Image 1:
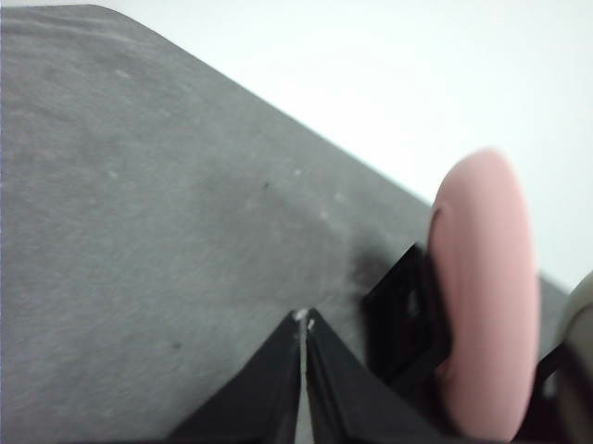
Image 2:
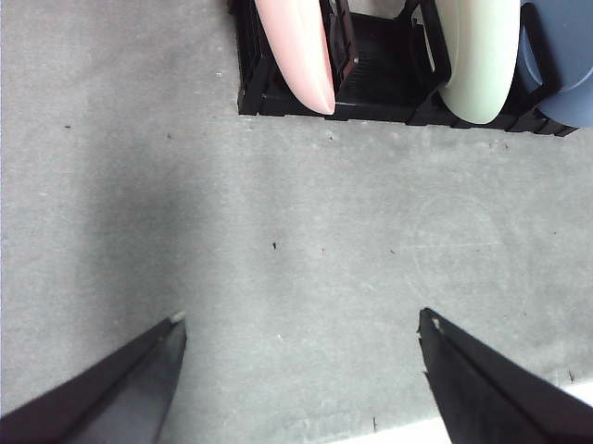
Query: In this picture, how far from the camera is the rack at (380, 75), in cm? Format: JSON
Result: {"result_cm": 42}
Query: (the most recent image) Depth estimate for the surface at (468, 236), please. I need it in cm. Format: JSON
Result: {"result_cm": 41}
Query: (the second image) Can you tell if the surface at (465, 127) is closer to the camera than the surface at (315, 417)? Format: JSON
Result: {"result": false}
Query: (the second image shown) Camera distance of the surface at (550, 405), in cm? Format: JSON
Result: {"result_cm": 7}
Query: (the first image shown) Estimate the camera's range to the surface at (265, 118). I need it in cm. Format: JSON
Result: {"result_cm": 64}
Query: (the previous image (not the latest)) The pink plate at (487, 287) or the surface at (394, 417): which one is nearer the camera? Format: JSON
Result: {"result": "surface at (394, 417)"}
